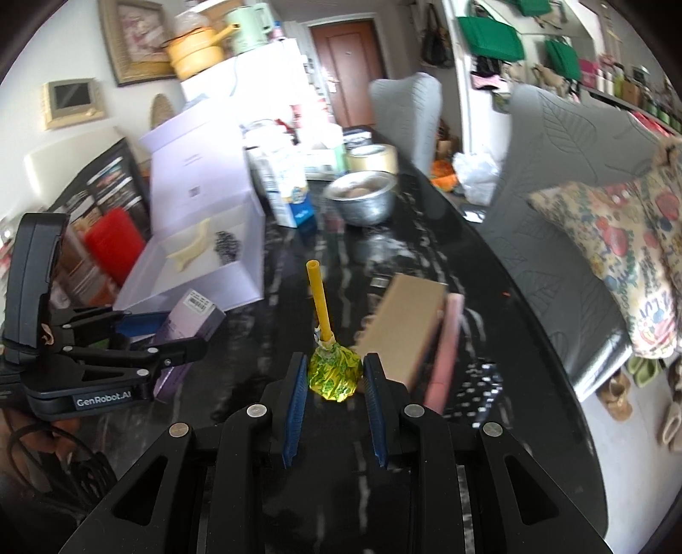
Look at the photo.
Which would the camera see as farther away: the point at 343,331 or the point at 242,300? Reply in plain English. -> The point at 242,300 lies farther out.
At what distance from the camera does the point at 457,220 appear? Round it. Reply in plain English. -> The point at 457,220 sits about 0.33m away.
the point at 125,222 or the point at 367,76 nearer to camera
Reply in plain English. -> The point at 125,222 is the nearer one.
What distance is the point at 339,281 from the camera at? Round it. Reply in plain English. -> 0.29m from the camera.
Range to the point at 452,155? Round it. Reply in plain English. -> It's 1.85m away.
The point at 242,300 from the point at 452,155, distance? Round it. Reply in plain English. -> 2.22m or so.
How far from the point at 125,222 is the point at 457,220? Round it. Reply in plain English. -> Just about 0.53m.
